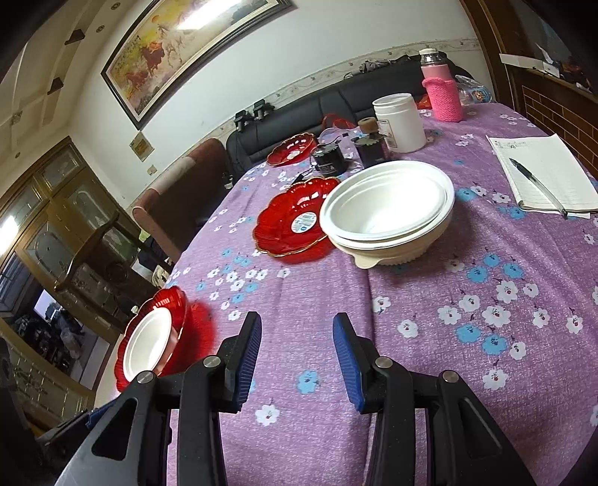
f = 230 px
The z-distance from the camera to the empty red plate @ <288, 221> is 381 mm.
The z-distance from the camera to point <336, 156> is 408 mm.
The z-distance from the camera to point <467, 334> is 143 mm.
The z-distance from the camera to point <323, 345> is 208 mm.
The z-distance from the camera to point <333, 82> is 1245 mm.
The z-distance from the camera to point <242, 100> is 1464 mm.
